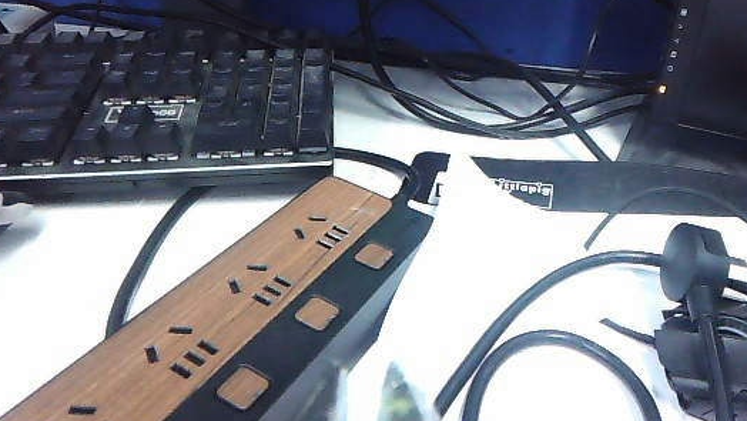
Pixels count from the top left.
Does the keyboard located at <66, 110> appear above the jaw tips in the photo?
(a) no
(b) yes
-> b
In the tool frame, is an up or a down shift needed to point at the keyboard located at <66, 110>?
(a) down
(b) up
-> a
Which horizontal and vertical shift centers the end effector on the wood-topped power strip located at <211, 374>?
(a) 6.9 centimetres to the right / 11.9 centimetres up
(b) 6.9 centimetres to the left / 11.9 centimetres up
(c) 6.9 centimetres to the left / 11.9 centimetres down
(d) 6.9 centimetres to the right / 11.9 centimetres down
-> c
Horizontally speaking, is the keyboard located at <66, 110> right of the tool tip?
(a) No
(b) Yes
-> a
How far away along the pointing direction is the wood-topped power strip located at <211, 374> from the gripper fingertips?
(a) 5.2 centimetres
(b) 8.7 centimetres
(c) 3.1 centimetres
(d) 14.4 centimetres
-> b
